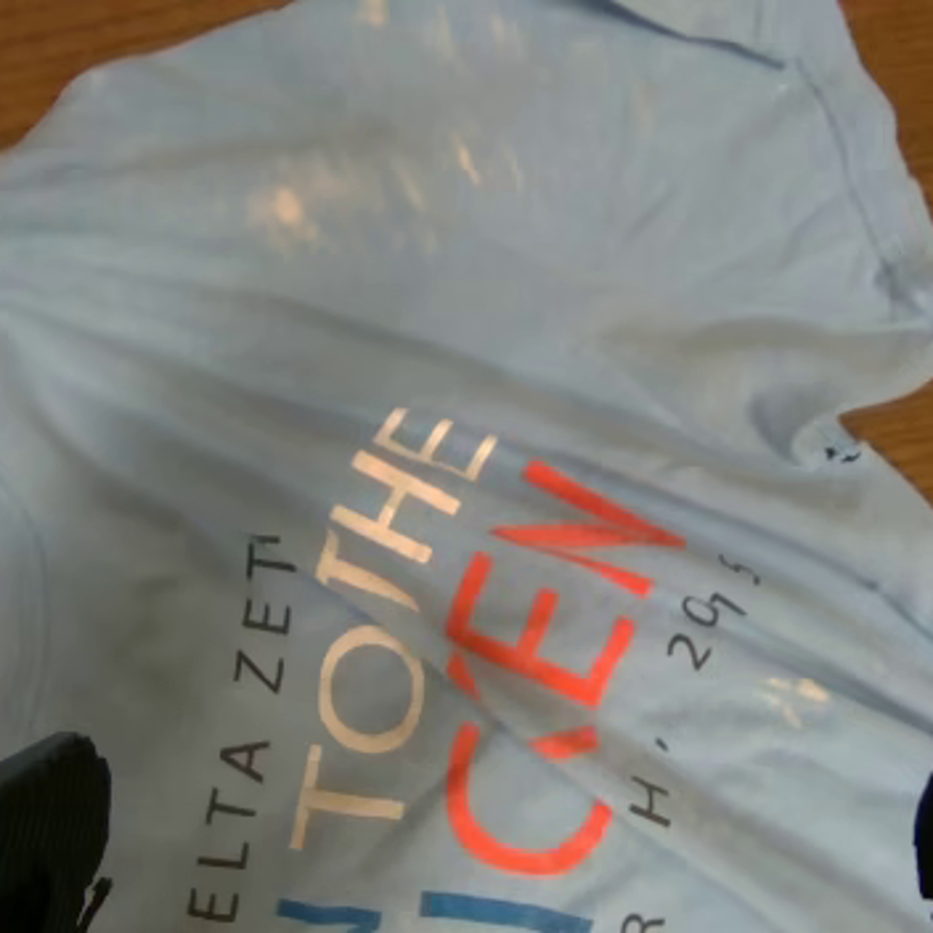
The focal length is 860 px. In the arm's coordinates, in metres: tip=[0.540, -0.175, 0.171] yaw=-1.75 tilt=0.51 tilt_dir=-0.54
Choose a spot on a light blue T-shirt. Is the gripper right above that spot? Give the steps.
Light blue T-shirt: pixel (377, 507)
Where the gripper would land: (404, 600)
Error right in the image ~ -0.008 m
Error up in the image ~ 0.028 m
Image right, in the arm's axes = (cos(yaw), sin(yaw)) = (cos(-1.75), sin(-1.75)) = (-0.178, -0.984)
Image up, in the arm's axes = (-sin(yaw), cos(yaw)) = (0.984, -0.178)
Move = error right * image right + error up * image up = -0.008 * (-0.178, -0.984) + 0.028 * (0.984, -0.178) = (0.029, 0.003) m
Target = tip + move = (0.540, -0.175) + (0.029, 0.003) = (0.569, -0.172) m
Length of the move = sqrt(0.029**2 + 0.003**2) = 0.029 m
Lined up (within 0.02 m)? 0.029 >= 0.02, so no
